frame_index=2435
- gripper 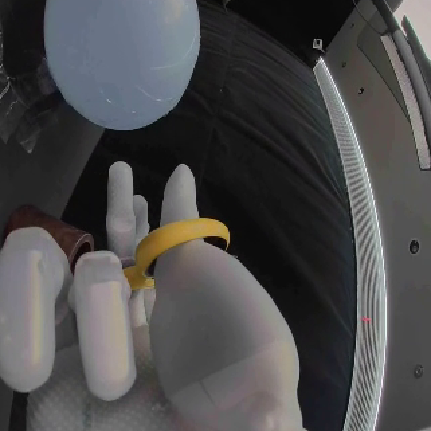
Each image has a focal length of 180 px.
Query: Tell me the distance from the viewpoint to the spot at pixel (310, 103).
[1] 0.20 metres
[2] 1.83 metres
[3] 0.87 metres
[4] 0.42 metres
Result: [2]
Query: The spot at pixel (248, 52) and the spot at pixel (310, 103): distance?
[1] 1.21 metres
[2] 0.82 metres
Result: [2]
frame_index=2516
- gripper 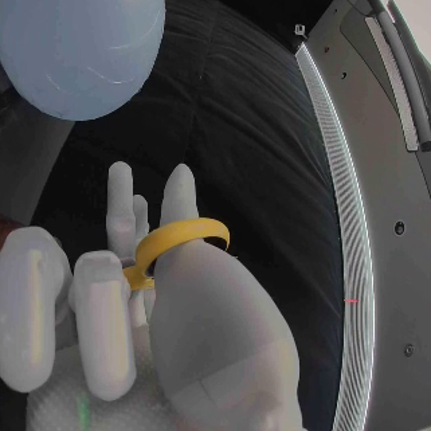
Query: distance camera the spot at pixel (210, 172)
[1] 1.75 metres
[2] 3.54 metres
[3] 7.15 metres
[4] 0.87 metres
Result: [4]
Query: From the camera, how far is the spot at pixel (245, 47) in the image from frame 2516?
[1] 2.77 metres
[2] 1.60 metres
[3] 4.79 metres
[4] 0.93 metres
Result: [2]
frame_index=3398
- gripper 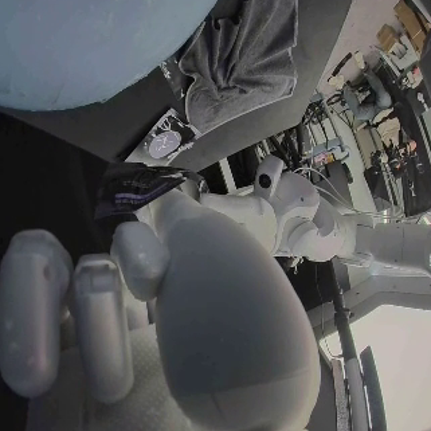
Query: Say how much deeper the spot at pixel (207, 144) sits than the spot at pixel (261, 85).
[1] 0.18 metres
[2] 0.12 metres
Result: [1]
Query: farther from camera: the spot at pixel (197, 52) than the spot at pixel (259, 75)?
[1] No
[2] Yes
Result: [1]
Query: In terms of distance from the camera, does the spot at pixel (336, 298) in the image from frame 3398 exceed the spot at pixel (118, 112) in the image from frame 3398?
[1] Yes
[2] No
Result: [1]
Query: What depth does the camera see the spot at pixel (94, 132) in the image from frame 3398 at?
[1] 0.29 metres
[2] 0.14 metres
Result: [1]
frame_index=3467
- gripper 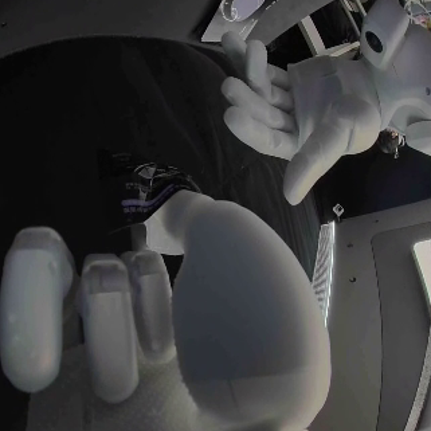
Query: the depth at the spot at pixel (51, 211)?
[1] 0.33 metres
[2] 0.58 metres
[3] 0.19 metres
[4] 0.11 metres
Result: [1]
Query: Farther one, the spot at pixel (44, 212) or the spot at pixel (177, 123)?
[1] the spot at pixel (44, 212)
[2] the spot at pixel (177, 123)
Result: [2]
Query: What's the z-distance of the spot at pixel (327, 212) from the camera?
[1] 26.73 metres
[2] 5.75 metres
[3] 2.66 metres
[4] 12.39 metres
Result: [3]
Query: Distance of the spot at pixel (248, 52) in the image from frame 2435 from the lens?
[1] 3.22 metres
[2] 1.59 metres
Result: [2]
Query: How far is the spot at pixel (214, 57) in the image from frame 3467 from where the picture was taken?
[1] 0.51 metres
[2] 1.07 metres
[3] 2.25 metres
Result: [2]
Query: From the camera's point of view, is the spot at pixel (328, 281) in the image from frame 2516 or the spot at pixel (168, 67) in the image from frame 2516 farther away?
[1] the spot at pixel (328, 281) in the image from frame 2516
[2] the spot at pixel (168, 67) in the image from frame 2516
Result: [1]
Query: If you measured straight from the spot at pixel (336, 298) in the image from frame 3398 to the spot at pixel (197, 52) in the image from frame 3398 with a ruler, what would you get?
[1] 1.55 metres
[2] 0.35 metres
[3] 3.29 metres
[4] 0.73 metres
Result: [4]
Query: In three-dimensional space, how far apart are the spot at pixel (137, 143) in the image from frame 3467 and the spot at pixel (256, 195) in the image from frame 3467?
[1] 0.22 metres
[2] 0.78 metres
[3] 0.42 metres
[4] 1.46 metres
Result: [2]
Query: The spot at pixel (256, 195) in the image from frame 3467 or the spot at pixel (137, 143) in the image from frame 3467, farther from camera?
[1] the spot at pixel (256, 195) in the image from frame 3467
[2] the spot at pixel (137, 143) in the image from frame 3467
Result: [1]
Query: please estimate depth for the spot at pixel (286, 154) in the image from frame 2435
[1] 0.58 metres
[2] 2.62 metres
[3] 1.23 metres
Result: [3]
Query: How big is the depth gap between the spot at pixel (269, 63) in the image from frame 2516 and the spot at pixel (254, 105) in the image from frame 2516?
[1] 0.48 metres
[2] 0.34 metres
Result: [1]
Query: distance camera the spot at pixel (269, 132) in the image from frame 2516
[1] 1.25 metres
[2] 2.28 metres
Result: [1]
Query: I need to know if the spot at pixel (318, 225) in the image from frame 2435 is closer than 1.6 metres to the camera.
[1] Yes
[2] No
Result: [1]
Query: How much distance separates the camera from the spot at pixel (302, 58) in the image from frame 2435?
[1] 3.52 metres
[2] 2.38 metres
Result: [2]
